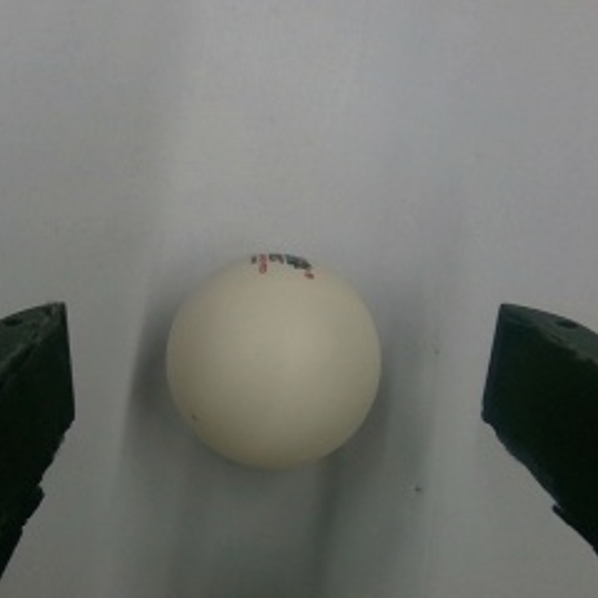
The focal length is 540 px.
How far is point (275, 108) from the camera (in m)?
0.132
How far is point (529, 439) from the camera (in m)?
0.084
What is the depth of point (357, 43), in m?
0.131
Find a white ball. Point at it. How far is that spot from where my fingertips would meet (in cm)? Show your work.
Where the fingertips would meet: pixel (277, 335), depth ≈ 11.4 cm
White ball: pixel (275, 379), depth ≈ 9.0 cm
Ahead = object depth - fingertip depth = 9.0 - 11.4 = -2.4 cm
Right of the fingertips ≈ -0.2 cm
Down from the fingertips ≈ 0.6 cm
Distance = √(ahead² + right² + down²) = √((-2.4)² + (-0.2)² + 0.6²) = 2.5 cm
